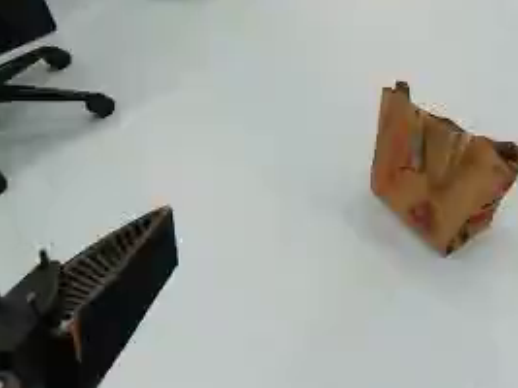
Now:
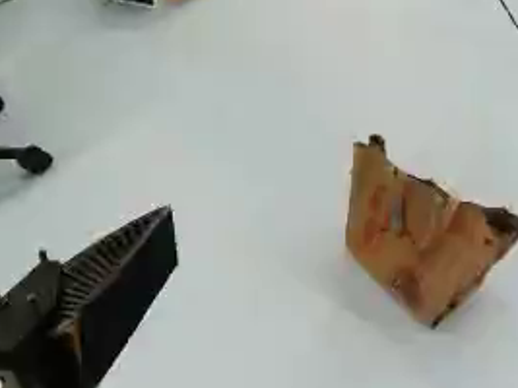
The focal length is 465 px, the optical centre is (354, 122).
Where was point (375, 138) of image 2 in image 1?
[400, 84]
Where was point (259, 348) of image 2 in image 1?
[293, 263]
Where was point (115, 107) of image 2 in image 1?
[166, 67]
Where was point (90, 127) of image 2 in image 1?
[145, 82]
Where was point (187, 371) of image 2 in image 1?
[232, 277]
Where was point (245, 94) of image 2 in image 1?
[282, 60]
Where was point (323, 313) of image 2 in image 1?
[349, 239]
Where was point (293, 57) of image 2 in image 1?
[326, 30]
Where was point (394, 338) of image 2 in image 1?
[411, 262]
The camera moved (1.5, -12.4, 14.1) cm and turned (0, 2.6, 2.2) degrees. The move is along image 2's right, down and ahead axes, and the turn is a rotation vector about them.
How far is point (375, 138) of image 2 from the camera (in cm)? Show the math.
In image 1: (400, 84)
Lens distortion: small
Corrected for the turn = (400, 84) rotated by (0, -2.6, -2.2) degrees = (377, 83)
Parallax in y = 83 - 138 = -55 px
Pixels from centre = 83 - 122 = -39 px
Depth = (focal length * move down - pixels from centre * move ahead) / parallax = (465 * (-12.4) - (-39) * 14.1) / (-55) = (-5766 - (-549.9)) / (-55) = -5216.1 / (-55) = 94.8 cm
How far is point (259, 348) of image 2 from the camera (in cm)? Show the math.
In image 1: (293, 263)
Lens distortion: small
Corrected for the turn = (293, 263) rotated by (0, -2.6, -2.2) degrees = (277, 267)
Parallax in y = 267 - 348 = -81 px
Pixels from centre = 267 - 122 = 145 px
Depth = (focal length * move down - pixels from centre * move ahead) / parallax = (465 * (-12.4) - 145 * 14.1) / (-81) = (-5766 - 2044.5) / (-81) = -7810.5 / (-81) = 96.4 cm
